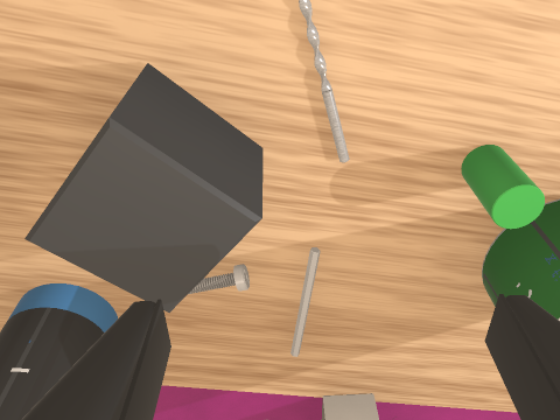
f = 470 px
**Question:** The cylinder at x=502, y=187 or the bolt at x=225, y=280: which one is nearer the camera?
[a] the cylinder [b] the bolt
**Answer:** [a]

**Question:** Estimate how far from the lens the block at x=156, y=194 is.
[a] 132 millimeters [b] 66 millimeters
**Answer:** [a]

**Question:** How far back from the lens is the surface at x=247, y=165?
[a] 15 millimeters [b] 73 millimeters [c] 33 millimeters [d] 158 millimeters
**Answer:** [d]

